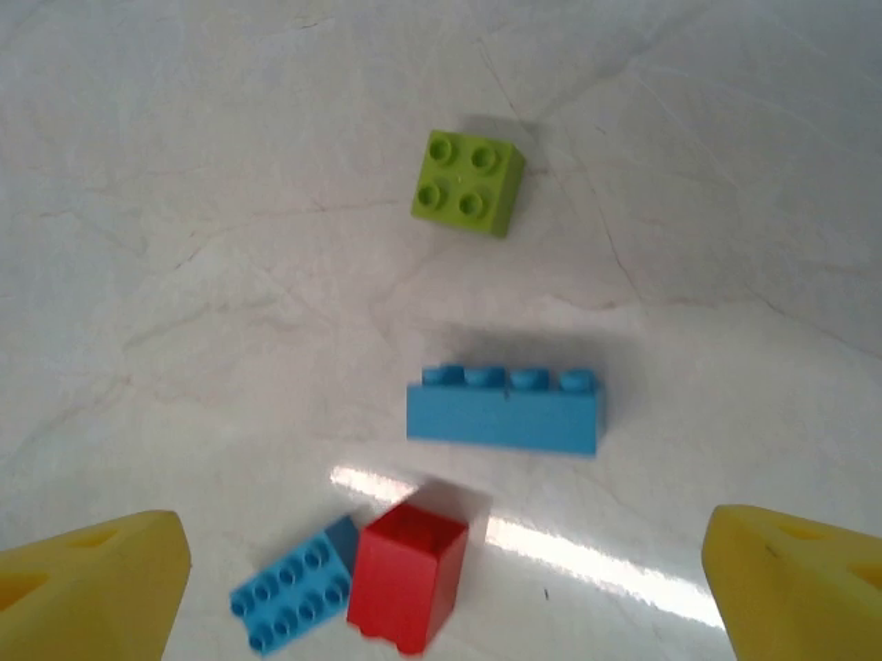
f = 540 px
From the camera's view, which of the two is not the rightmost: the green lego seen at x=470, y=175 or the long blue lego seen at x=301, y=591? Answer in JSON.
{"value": "the long blue lego"}
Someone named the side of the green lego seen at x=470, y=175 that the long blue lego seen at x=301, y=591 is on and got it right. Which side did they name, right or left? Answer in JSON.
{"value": "left"}
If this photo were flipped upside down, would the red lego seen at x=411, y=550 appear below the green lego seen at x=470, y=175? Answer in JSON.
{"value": "no"}
